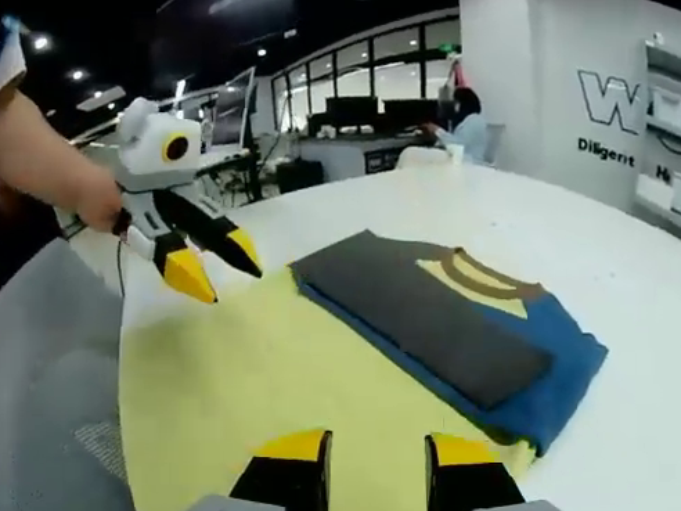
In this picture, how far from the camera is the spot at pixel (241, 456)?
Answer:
15.8 centimetres
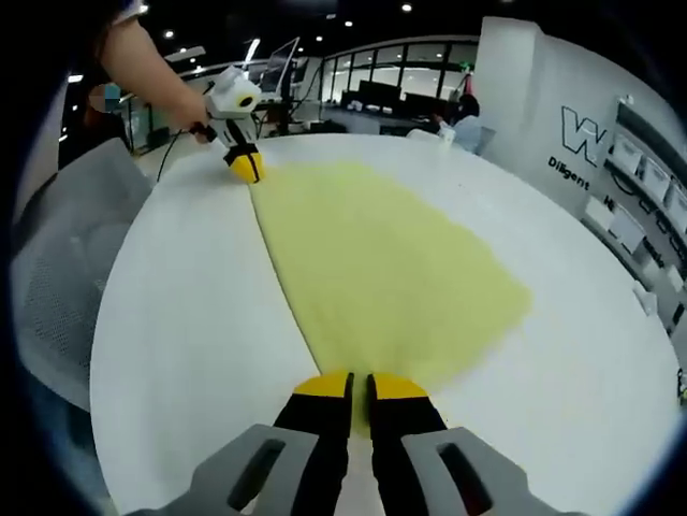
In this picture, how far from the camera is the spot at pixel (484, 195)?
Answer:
40.3 centimetres
